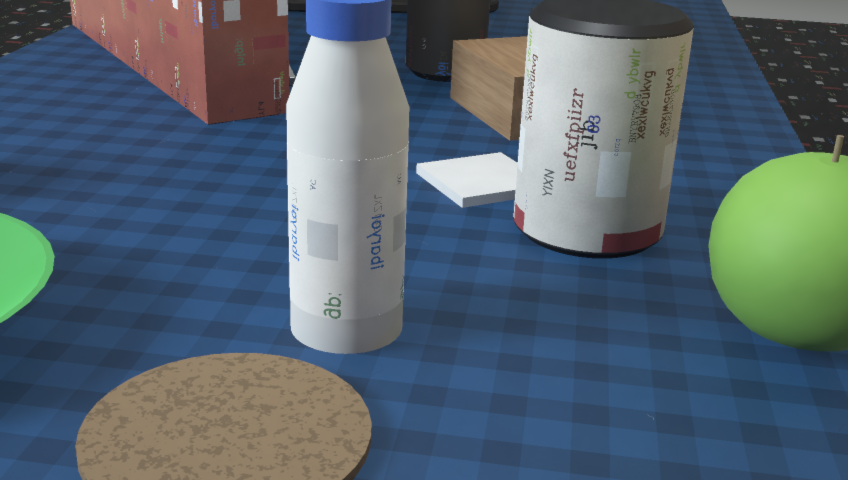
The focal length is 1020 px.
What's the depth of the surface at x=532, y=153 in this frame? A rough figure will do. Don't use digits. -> Four hundred seventy-seven millimetres
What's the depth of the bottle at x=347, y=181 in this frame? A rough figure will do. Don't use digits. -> Three hundred sixty-five millimetres
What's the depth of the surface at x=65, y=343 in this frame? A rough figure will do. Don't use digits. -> Three hundred ninety-four millimetres
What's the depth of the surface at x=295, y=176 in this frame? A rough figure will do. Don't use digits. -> Three hundred seventy-four millimetres
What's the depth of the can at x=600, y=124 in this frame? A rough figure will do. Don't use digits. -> Four hundred fifty-one millimetres
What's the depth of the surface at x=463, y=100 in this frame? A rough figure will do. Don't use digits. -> Six hundred ninety-four millimetres
